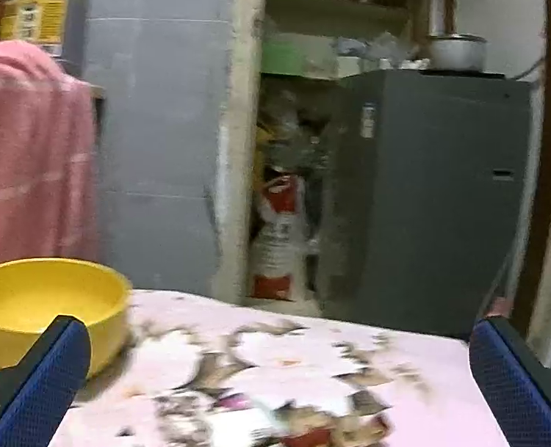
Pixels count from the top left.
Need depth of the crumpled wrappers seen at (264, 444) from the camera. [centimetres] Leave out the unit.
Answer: 25.6
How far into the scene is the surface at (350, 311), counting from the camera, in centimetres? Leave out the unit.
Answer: 129.2
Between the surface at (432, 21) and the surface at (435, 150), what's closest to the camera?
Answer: surface at (435, 150)
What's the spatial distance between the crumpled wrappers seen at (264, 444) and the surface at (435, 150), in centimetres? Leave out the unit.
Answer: 102.7
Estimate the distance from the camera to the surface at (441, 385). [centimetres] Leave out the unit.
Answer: 31.9
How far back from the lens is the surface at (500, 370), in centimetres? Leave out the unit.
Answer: 9.1
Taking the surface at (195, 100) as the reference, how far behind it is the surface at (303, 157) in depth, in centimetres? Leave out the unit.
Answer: 100.5
